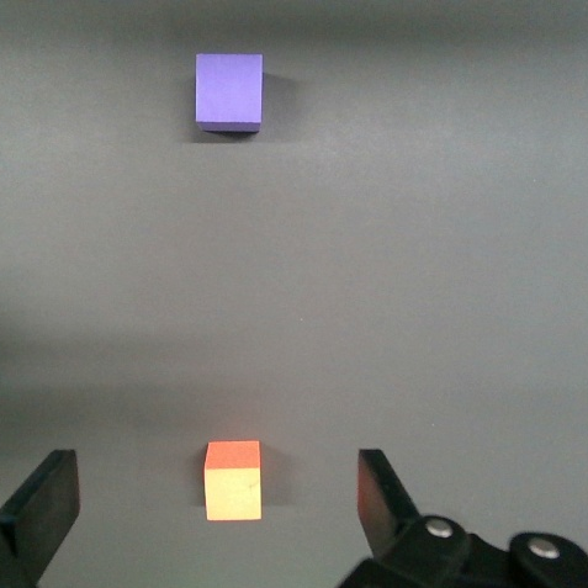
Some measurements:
0.027 m wide hole, the orange block at pixel [233, 481] pass or not nope
Estimate the distance from the camera to the purple block at pixel [228, 90]. I need it in m. 0.434
How far does the camera sit from the orange block at pixel [233, 481] (m)? 0.511
